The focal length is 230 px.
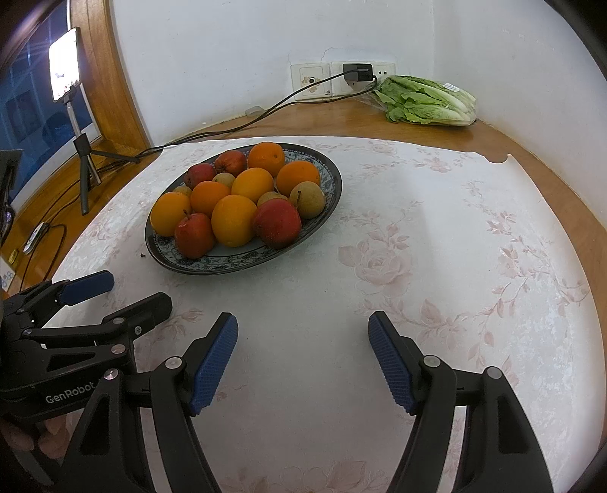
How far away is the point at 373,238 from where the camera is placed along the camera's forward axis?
6.36 inches

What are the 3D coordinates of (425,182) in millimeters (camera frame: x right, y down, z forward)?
(117, -69, 198)

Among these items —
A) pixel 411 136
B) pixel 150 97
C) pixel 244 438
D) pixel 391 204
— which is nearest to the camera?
pixel 244 438

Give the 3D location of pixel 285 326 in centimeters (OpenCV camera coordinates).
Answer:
(-1.1, 4.1, 12.8)

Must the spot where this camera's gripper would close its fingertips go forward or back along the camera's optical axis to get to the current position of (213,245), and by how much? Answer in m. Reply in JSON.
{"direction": "forward", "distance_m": 0.028}

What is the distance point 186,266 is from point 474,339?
0.19 metres

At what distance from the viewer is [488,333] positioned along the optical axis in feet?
0.34

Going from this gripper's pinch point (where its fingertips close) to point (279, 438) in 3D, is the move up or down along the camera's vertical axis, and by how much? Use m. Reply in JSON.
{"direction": "down", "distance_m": 0.053}

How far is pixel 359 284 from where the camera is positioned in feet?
0.46

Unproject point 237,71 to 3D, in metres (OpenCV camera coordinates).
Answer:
(-0.135, -0.368, 0.351)

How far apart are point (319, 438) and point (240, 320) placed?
0.264 ft

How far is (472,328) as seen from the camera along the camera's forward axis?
109mm

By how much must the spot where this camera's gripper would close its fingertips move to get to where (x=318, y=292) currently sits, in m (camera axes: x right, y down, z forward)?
(0.008, -0.013, 0.010)

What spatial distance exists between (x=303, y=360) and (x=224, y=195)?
0.13 metres

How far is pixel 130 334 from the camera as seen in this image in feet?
0.29

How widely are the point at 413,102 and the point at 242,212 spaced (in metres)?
0.37

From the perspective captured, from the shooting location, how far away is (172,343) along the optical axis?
12.3 centimetres

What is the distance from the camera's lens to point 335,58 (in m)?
0.38

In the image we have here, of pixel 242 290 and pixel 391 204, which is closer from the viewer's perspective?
pixel 242 290

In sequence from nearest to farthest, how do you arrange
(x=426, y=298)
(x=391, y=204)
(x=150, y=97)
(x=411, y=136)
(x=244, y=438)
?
(x=244, y=438) < (x=426, y=298) < (x=391, y=204) < (x=411, y=136) < (x=150, y=97)

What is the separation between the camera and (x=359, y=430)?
0.285ft

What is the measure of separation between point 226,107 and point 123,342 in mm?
482

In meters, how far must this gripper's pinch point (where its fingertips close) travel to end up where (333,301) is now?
0.02

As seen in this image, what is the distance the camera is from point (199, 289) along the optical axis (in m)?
0.15

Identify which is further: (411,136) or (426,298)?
(411,136)

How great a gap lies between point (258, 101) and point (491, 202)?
1.515 ft

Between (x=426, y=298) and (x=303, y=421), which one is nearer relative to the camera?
(x=303, y=421)
